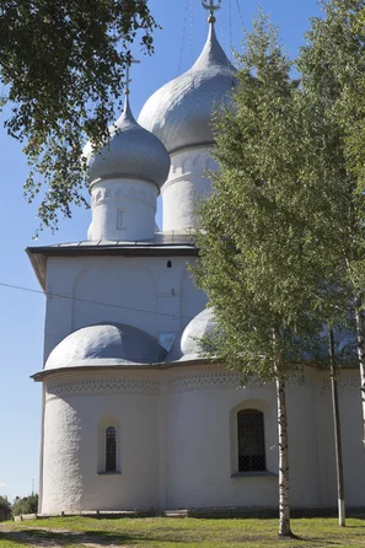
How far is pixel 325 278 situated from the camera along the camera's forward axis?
44.2ft

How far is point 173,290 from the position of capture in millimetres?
26427

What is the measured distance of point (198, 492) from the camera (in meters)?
21.9

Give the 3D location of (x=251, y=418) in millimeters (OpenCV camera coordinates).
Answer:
(2008, 4206, 22962)

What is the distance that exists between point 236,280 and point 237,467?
7.65 metres

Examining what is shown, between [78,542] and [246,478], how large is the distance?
7.02 metres

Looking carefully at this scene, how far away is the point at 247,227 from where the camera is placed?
15.2 m

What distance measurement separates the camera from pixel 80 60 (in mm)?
10020

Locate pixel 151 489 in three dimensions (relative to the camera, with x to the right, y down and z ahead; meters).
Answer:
(-0.88, 6.23, 22.94)

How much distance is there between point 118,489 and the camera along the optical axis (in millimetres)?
22731

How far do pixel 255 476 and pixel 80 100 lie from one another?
1431 cm

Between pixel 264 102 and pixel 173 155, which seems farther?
pixel 173 155

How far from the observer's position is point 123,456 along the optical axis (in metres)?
23.0

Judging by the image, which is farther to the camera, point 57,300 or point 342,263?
point 57,300

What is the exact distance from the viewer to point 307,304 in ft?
49.6

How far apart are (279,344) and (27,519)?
1050 cm

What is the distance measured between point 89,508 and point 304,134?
44.8 ft

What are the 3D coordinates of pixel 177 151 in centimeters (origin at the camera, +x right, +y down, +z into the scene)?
(-20, -494, 3155)

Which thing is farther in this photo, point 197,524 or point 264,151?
point 197,524

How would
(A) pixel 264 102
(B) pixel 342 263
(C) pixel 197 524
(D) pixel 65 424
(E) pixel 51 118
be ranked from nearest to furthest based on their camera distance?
(E) pixel 51 118 < (B) pixel 342 263 < (A) pixel 264 102 < (C) pixel 197 524 < (D) pixel 65 424

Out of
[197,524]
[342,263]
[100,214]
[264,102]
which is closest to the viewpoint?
[342,263]

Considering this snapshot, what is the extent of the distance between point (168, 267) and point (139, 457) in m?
6.69

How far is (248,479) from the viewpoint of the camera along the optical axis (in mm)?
21858
